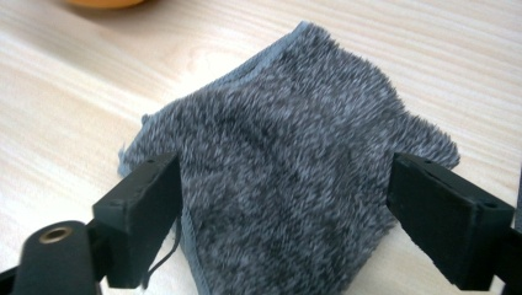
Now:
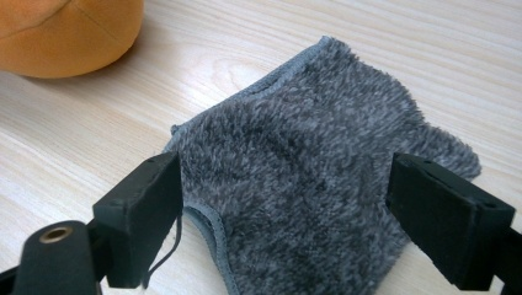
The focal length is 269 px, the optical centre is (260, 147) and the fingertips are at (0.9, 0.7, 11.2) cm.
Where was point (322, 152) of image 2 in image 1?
[296, 142]
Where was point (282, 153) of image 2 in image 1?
[256, 143]
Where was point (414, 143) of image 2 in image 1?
[393, 132]
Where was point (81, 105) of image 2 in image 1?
[50, 94]
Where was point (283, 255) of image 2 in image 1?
[256, 248]
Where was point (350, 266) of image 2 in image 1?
[322, 259]
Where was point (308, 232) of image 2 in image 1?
[281, 225]
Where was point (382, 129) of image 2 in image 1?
[359, 118]
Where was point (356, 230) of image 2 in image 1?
[330, 222]
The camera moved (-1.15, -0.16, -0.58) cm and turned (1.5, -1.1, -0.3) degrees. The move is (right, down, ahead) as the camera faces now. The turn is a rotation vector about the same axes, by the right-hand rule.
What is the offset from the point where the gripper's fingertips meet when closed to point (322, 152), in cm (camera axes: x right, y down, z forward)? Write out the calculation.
Same point in image 1: (296, 142)
Lens distortion: small
Corrected for the turn = (296, 142) rotated by (-1.5, 1.1, 0.3) degrees = (301, 149)
Parallax in x = 301 - 322 = -21 px
Pixels from centre = 301 - 260 = 41 px
Depth = (focal length * move right - pixels from centre * move ahead) / parallax = (269 * (-1.15) - 41 * (-0.58)) / (-21) = (-309.35 - (-23.78)) / (-21) = -285.57 / (-21) = 13.6 cm
Right of the camera = (x - centre x) * depth / focal length = (322 - 260) * 13.6 / 269 = 3.1 cm
Down from the camera = (y - centre y) * depth / focal length = (152 - 147) * 13.6 / 269 = 0.3 cm
Offset = (right, down, depth) - fingertips = (3.1, 0.3, 13.6) - (0.9, 0.7, 11.2) = (2.2, -0.4, 2.4) cm
Between the fingers? no
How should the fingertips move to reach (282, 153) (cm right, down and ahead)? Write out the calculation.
Same point in image 1: (256, 143)
Lens distortion: small
Corrected for the turn = (256, 143) rotated by (-1.5, 1.1, 0.3) degrees = (261, 150)
Parallax in x = 261 - 282 = -21 px
Pixels from centre = 261 - 260 = 1 px
Depth = (focal length * move right - pixels from centre * move ahead) / parallax = (269 * (-1.15) - 1 * (-0.58)) / (-21) = (-309.35 - (-0.58)) / (-21) = -308.77 / (-21) = 14.7 cm
Right of the camera = (x - centre x) * depth / focal length = (282 - 260) * 14.7 / 269 = 1.2 cm
Down from the camera = (y - centre y) * depth / focal length = (153 - 147) * 14.7 / 269 = 0.3 cm
Offset = (right, down, depth) - fingertips = (1.2, 0.3, 14.7) - (0.9, 0.7, 11.2) = (0.3, -0.4, 3.5) cm
Between the fingers? no
